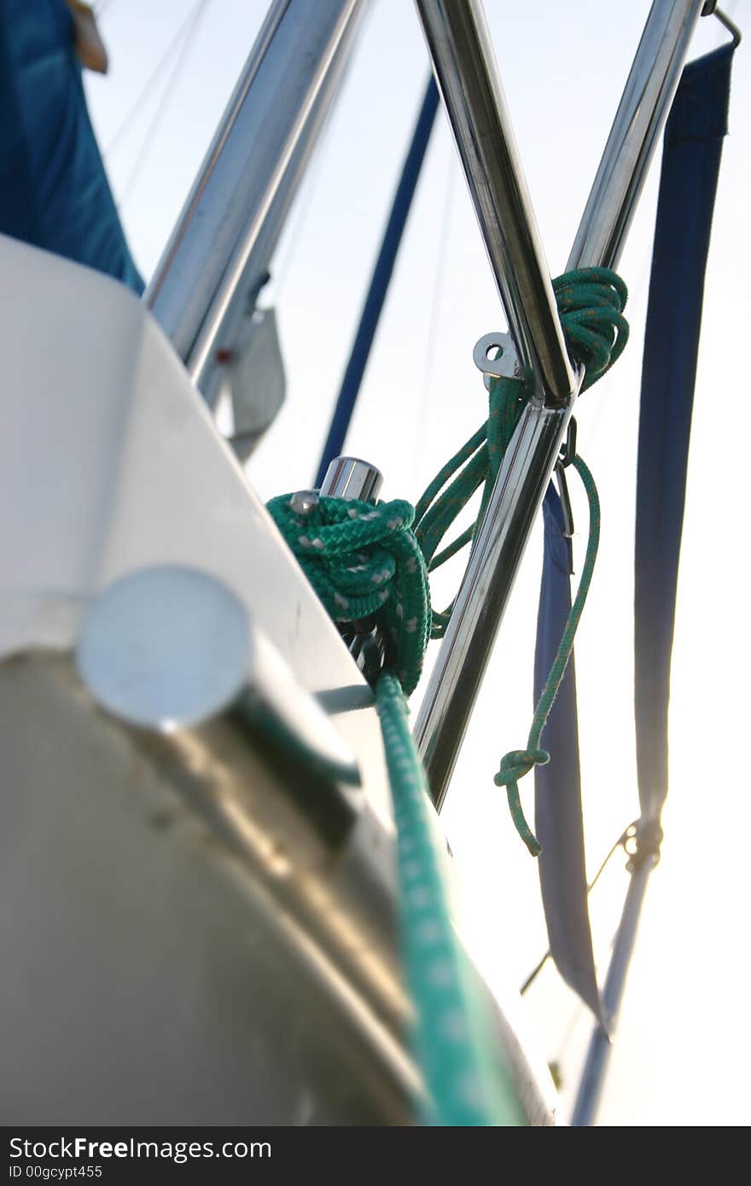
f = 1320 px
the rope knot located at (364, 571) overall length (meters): 0.100
